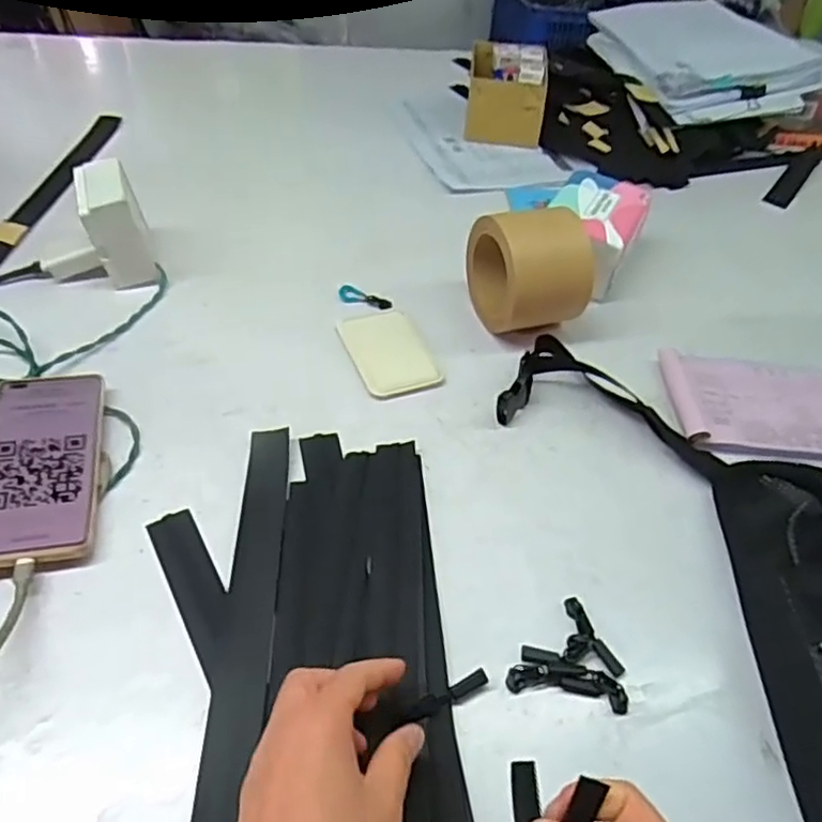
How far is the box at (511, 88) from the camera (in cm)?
93.4
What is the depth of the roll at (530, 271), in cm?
63.2
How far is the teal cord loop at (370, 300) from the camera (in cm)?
67.3
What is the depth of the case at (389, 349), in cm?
61.8
